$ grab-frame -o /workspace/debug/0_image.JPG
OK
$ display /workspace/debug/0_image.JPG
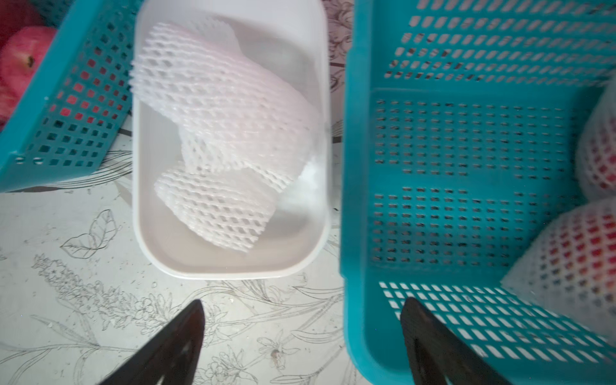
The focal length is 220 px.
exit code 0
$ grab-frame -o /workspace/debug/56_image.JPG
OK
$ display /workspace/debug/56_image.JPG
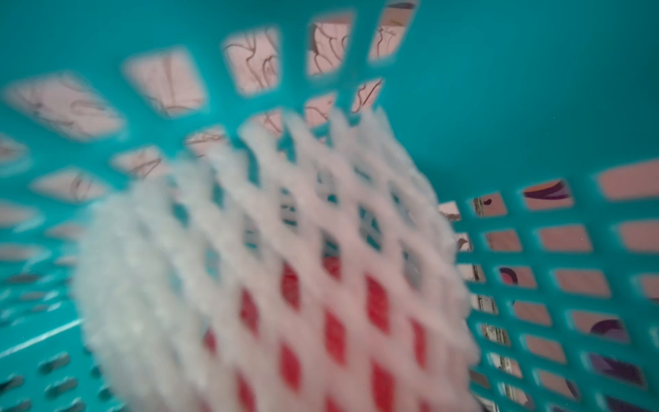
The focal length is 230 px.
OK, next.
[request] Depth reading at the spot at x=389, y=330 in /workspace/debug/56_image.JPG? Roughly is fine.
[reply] 67 mm, roughly.
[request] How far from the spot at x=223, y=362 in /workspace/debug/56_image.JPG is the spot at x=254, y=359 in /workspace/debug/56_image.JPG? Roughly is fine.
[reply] That's roughly 8 mm.
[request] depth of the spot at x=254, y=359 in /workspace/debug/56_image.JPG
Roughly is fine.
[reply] The spot at x=254, y=359 in /workspace/debug/56_image.JPG sits about 58 mm away.
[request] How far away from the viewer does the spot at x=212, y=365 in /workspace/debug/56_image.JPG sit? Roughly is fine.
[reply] I'd estimate 59 mm.
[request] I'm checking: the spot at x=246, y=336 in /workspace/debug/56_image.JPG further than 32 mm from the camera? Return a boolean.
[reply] true
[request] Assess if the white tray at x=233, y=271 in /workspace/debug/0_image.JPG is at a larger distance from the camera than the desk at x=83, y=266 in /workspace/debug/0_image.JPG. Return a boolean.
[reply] false
